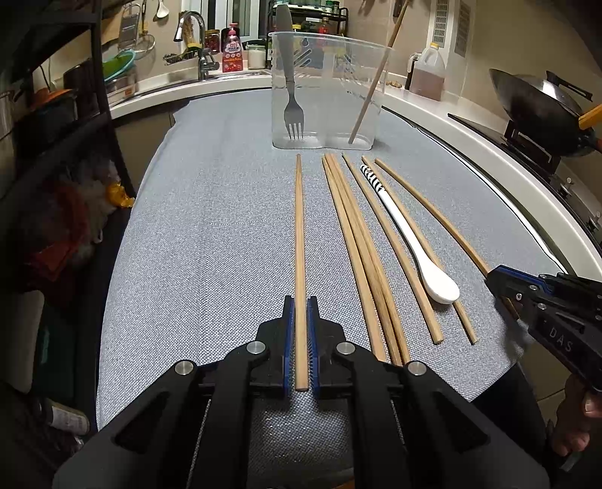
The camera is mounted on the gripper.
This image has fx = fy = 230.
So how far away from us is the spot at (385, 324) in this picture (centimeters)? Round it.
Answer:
12 centimeters
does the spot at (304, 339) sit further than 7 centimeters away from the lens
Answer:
yes
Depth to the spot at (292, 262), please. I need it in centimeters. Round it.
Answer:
15 centimeters
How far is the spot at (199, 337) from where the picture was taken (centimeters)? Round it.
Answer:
11 centimeters
